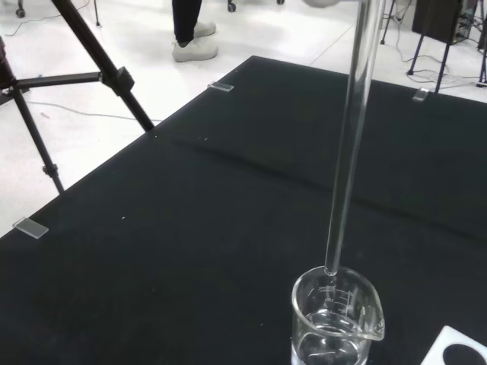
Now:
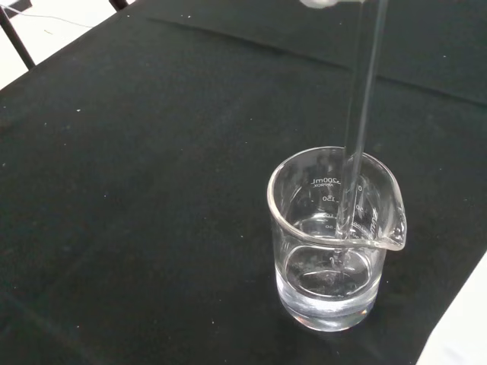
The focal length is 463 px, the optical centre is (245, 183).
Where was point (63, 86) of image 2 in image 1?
[108, 197]
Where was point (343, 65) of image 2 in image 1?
[329, 187]
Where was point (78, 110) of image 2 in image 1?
[123, 217]
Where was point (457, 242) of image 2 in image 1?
[419, 332]
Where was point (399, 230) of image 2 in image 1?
[380, 325]
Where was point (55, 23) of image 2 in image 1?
[52, 111]
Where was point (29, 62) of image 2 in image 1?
[45, 157]
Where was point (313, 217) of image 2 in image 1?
[318, 312]
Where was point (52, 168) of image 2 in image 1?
[106, 267]
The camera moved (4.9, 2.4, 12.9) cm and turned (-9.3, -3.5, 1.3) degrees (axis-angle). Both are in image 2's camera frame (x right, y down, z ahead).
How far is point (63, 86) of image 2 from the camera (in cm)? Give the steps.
Same point in image 1: (108, 197)
Lens distortion: small
Without the rotation = (108, 197) rotated by (9.3, 3.5, -1.3) degrees = (137, 125)
Shift in x = 137 - 63 = 74 px
Pixels from centre = 137 - 245 = -108 px
Depth = (focal length * move right - pixels from centre * move ahead) / shift = (463 * 4.9 - (-108) * 12.9) / 74 = (2268.7 - (-1393.2)) / 74 = 3661.9 / 74 = 49.5 cm
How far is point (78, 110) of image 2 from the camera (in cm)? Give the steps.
Same point in image 1: (123, 217)
Lens distortion: small
Without the rotation = (123, 217) rotated by (9.3, 3.5, -1.3) degrees = (153, 144)
Shift in x = 153 - 78 = 75 px
Pixels from centre = 153 - 245 = -92 px
Depth = (focal length * move right - pixels from centre * move ahead) / shift = (463 * 4.9 - (-92) * 12.9) / 75 = (2268.7 - (-1186.8)) / 75 = 3455.5 / 75 = 46.1 cm
